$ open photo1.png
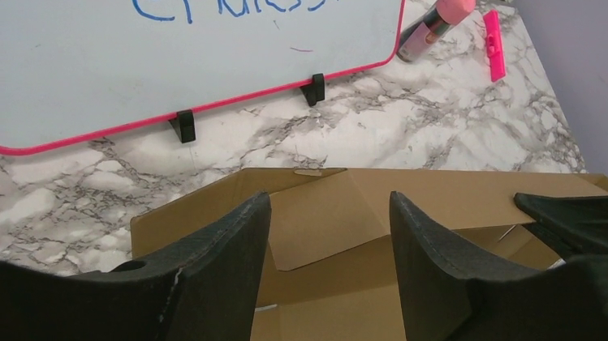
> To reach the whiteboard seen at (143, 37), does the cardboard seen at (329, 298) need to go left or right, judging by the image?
left
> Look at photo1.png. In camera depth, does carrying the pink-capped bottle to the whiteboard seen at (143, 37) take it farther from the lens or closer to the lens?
closer
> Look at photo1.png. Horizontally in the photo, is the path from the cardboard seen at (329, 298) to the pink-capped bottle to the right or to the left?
right
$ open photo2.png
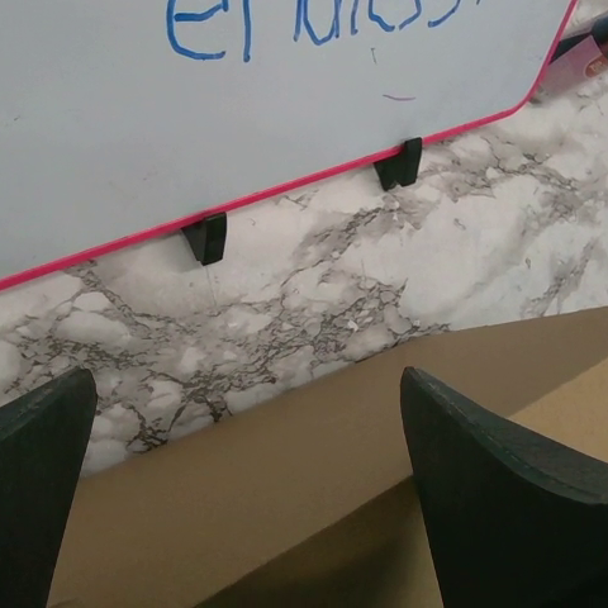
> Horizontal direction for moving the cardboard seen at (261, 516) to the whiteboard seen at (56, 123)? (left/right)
left
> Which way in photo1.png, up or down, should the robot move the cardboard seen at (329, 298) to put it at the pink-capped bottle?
up
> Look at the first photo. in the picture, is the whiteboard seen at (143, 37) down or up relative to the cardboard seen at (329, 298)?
up
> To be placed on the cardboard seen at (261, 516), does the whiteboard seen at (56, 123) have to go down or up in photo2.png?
down
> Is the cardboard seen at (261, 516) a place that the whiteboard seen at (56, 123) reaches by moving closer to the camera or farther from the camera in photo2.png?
closer
